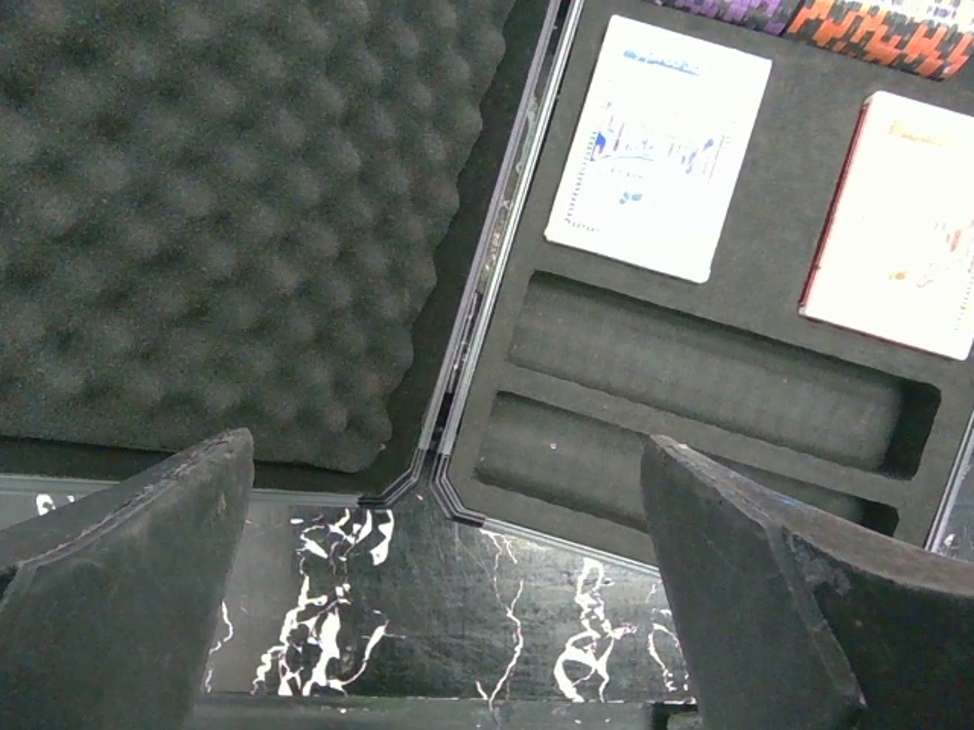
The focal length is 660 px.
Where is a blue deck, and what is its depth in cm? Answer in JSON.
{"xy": [658, 143], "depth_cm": 25.8}
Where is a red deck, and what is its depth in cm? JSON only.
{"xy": [919, 221], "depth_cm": 25.4}
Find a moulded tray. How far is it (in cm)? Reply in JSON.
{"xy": [717, 382], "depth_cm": 28.7}
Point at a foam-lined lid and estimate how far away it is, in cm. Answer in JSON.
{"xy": [125, 199], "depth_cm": 19.4}
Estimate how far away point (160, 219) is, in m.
0.202
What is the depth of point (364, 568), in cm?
33.1
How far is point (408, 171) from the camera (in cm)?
25.7
